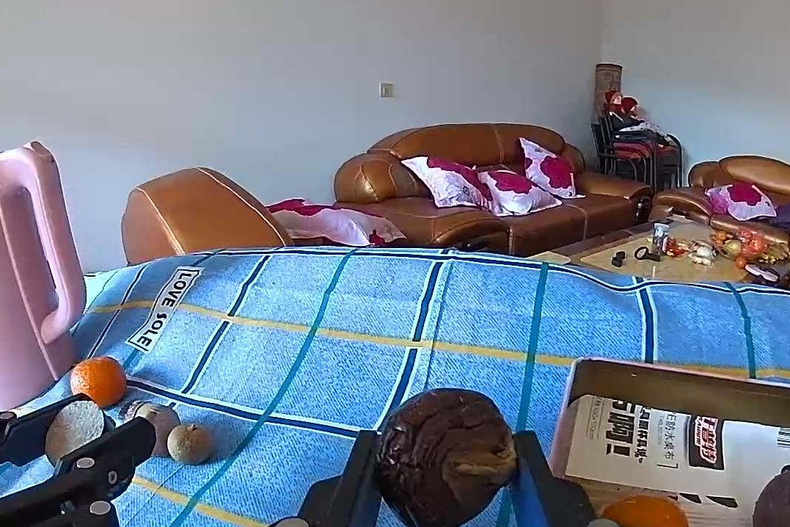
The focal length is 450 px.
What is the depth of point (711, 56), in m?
2.976
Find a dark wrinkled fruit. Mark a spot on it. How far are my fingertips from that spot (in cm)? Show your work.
Where the fingertips would meet: at (445, 450), depth ≈ 12.9 cm
Dark wrinkled fruit: at (447, 448), depth ≈ 10.3 cm
Ahead = object depth - fingertip depth = 10.3 - 12.9 = -2.6 cm
Right of the fingertips ≈ 0.0 cm
Down from the fingertips ≈ -0.8 cm
Straight-line distance = √(ahead² + right² + down²) = √((-2.6)² + 0.0² + (-0.8)²) = 2.7 cm
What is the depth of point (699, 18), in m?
2.892
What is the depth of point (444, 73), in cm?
271.2
